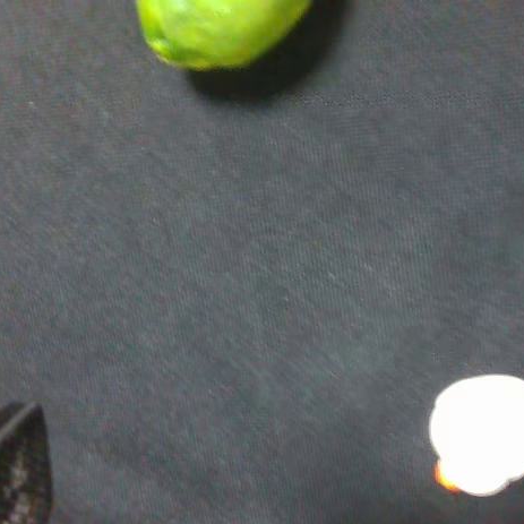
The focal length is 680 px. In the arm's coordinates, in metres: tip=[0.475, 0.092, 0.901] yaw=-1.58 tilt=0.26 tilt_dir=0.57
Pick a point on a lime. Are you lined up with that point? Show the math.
Lime: pixel (194, 34)
Going straight down, the gripper lands at: (353, 274)
Gap right in the image ~ -0.054 m
Gap up in the image ~ 0.093 m
Image right, in the arm's axes = (cos(yaw), sin(yaw)) = (cos(-1.58), sin(-1.58)) = (-0.009, -1.000)
Image up, in the arm's axes = (-sin(yaw), cos(yaw)) = (1.000, -0.009)
Move = gap right * image right + gap up * image up = -0.054 * (-0.009, -1.000) + 0.093 * (1.000, -0.009) = (0.093, 0.053) m
Target = tip + move = (0.475, 0.092) + (0.093, 0.053) = (0.568, 0.145) m
Length of the move = sqrt(0.093**2 + 0.053**2) = 0.107 m
Lined up (within 0.02 m)? 0.107 >= 0.02, so no
